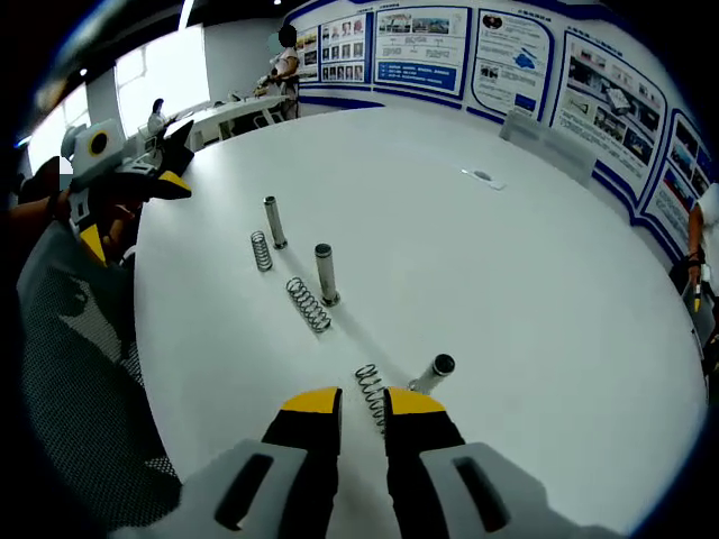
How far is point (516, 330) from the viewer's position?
0.597ft

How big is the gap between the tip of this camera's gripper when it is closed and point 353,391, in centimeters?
3.1

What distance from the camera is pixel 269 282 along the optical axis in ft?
0.684

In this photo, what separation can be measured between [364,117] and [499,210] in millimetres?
624

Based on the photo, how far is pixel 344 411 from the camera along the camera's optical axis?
0.140 meters

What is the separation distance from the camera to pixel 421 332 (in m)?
0.181

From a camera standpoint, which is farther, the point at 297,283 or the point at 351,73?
the point at 351,73

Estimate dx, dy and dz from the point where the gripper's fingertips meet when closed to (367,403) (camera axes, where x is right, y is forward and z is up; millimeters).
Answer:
(-1, 19, -23)

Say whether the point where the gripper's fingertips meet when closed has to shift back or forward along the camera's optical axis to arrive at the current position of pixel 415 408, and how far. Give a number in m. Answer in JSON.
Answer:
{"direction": "back", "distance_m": 0.042}

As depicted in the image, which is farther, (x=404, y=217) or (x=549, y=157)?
(x=549, y=157)

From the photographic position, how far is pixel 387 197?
312mm

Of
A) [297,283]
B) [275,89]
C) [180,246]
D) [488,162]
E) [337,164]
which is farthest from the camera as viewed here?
[275,89]

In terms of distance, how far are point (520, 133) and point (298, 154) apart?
0.885 meters

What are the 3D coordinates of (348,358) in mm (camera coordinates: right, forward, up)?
(-11, 166, -59)

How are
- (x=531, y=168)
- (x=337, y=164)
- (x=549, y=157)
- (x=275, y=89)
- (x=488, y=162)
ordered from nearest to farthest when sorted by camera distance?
(x=337, y=164), (x=488, y=162), (x=531, y=168), (x=549, y=157), (x=275, y=89)

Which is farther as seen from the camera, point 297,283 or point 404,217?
point 404,217

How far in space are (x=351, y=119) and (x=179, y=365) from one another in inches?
31.41

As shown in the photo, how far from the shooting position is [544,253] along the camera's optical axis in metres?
0.257

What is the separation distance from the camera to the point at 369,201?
0.993 ft

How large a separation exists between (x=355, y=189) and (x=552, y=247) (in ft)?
1.009

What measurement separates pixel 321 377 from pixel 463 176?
407 millimetres

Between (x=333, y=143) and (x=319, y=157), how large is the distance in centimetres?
9.9

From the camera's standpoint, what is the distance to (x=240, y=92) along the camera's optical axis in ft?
8.759

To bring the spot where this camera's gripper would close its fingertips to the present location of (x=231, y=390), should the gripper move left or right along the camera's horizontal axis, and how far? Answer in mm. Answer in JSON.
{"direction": "left", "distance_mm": 101}

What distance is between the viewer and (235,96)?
2.065 m

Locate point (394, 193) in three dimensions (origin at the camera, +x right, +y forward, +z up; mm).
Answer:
(44, 320, 119)

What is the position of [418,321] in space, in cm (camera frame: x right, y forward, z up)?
(4.5, 18.8, -3.6)
